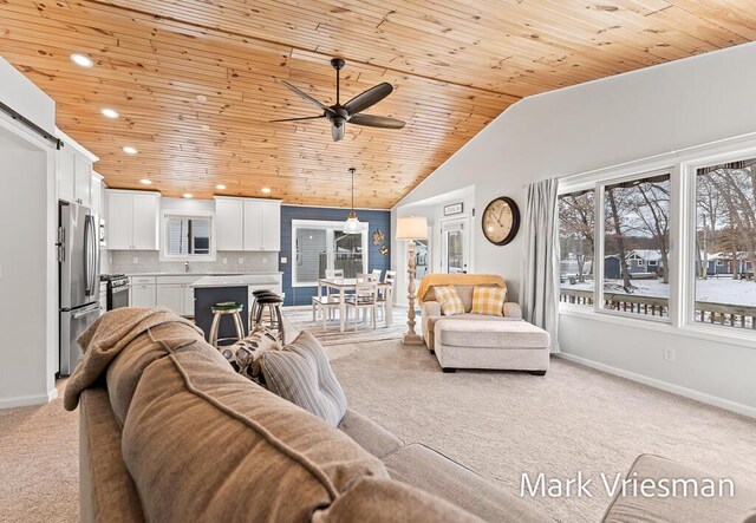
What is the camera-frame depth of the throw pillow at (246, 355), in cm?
130.3
